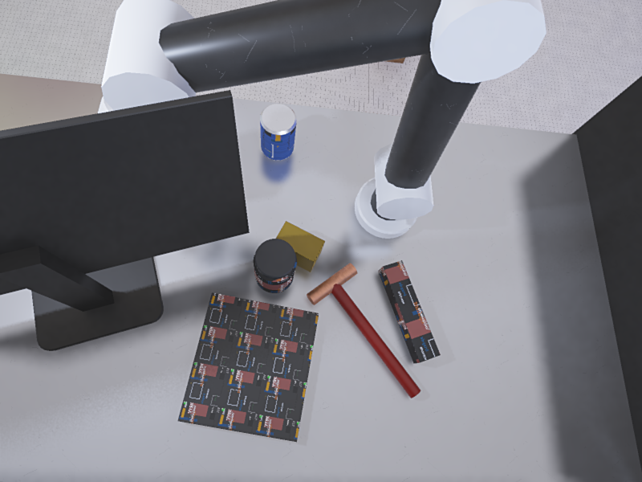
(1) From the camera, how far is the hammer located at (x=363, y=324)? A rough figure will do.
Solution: 81 centimeters
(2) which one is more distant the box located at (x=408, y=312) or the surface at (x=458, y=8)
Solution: the box located at (x=408, y=312)
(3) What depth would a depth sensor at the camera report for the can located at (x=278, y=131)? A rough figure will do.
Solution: 83 centimeters
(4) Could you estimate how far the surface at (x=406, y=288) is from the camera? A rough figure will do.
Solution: 83 centimeters
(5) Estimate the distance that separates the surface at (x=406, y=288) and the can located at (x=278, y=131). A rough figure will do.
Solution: 40 centimeters
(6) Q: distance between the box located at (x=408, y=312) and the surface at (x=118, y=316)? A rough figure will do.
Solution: 55 centimeters
